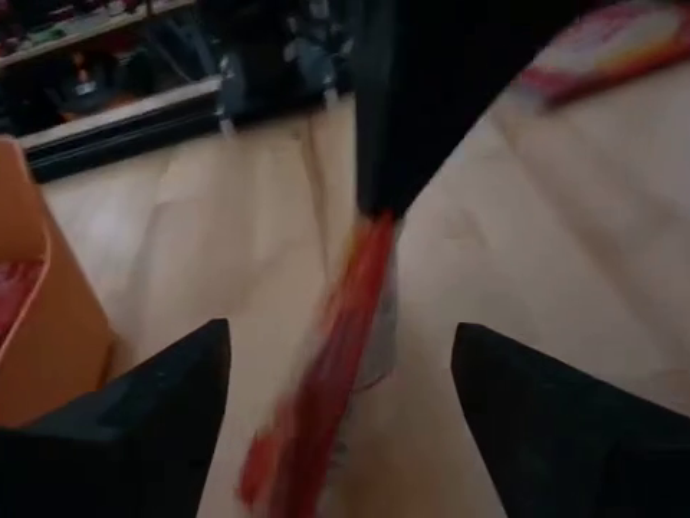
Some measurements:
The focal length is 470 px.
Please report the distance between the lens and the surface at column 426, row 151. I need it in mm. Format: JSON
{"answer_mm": 115}

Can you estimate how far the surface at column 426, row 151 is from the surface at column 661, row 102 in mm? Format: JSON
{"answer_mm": 300}

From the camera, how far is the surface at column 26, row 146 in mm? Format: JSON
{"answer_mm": 565}

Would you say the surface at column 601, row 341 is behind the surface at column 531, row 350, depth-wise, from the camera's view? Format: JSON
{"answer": true}

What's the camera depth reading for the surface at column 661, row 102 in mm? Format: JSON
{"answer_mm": 331}

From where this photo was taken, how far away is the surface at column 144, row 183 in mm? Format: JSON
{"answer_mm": 425}

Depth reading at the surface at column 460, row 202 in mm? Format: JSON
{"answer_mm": 296}

